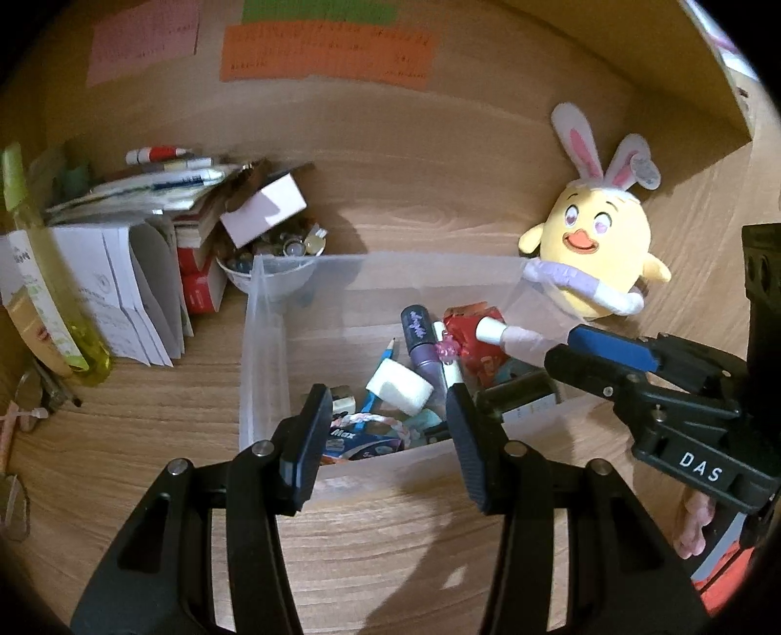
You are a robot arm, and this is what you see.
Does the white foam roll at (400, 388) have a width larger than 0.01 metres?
Yes

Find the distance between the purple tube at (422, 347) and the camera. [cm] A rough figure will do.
It's about 24 centimetres away.

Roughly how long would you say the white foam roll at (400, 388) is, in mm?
It measures roughly 38 millimetres.

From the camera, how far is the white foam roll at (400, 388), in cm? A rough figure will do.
Estimated at 19 centimetres.

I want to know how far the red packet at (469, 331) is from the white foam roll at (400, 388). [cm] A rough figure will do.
Straight line: 10 centimetres.

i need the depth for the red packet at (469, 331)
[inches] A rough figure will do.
Its depth is about 10 inches.

